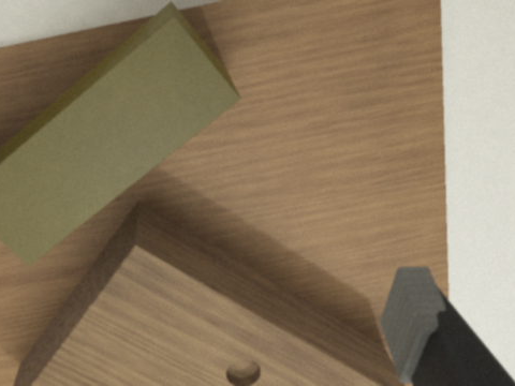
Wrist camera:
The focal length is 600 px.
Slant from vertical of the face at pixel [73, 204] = 90°
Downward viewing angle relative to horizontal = 65°
